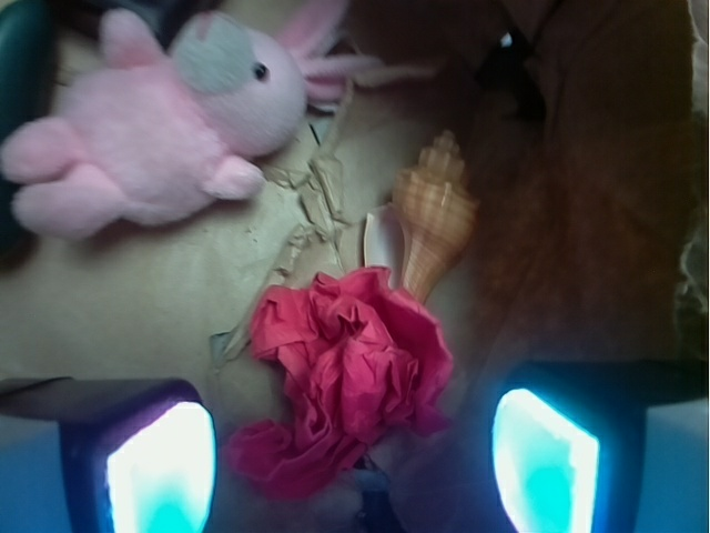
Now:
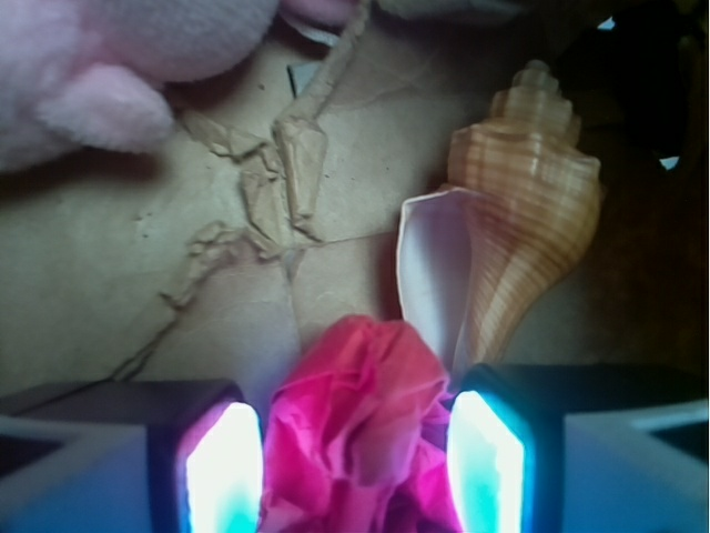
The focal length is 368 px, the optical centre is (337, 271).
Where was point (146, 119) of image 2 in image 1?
[255, 179]
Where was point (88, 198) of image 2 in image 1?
[220, 226]
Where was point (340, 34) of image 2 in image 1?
[339, 104]
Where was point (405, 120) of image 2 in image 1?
[386, 139]
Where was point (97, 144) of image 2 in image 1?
[233, 197]
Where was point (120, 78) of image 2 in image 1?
[238, 162]
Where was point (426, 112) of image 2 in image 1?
[398, 131]
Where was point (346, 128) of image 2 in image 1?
[351, 153]
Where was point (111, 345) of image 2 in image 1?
[249, 303]
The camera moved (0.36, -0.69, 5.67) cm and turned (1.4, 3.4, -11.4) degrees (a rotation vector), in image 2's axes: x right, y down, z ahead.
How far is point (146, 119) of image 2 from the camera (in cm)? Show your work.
Match in image 1: (255, 179)
Lens distortion: small
Without the rotation = (255, 179) rotated by (-1.4, -3.4, 11.4) degrees = (252, 171)
Shift in x = 252 - 146 = 106 px
Pixels from centre = 252 - 337 = -85 px
Depth = (focal length · move right - pixels from centre · move ahead) / shift = (368 · 0.36 - (-85) · 5.67) / 106 = (132.48 - (-481.95)) / 106 = 614.43 / 106 = 5.8 cm
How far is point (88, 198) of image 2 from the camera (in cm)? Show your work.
Match in image 1: (220, 226)
Lens distortion: too large to triangulate
Depth ≈ 6.8 cm
